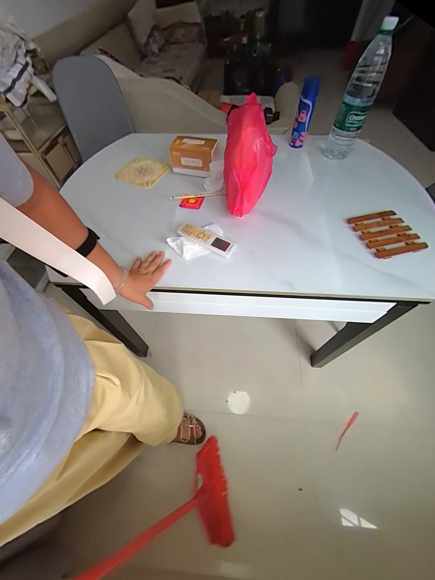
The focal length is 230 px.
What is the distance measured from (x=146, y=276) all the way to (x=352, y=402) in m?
1.11

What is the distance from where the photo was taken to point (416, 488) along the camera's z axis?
0.89 meters

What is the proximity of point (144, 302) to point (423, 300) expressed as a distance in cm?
63.4

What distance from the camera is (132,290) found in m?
0.49

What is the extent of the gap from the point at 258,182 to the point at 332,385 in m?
1.03

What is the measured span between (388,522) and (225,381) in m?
0.82

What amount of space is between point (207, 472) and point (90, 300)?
75.1 cm

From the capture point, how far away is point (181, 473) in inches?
38.40

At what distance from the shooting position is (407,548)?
796 mm

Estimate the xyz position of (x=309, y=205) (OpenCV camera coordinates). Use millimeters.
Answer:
(439, -406, 1080)

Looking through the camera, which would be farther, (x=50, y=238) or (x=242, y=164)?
(x=242, y=164)

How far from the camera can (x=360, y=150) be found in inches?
32.22

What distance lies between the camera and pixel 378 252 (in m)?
0.57

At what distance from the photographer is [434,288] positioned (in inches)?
20.53

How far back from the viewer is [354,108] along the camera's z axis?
0.69 meters

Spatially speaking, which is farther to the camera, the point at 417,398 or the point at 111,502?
the point at 417,398

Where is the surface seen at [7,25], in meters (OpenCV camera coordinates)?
(-1.054, -1.331, 1.132)

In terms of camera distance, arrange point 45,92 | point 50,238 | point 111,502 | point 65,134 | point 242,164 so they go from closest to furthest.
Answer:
point 50,238 → point 242,164 → point 111,502 → point 45,92 → point 65,134

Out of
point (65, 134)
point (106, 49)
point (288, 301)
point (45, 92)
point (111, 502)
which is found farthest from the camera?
point (106, 49)

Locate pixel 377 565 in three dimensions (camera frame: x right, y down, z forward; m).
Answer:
(0.565, 0.970, 0.794)

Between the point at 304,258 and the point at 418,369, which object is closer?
the point at 304,258

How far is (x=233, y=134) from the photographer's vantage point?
0.55 meters

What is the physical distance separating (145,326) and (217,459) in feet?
2.41
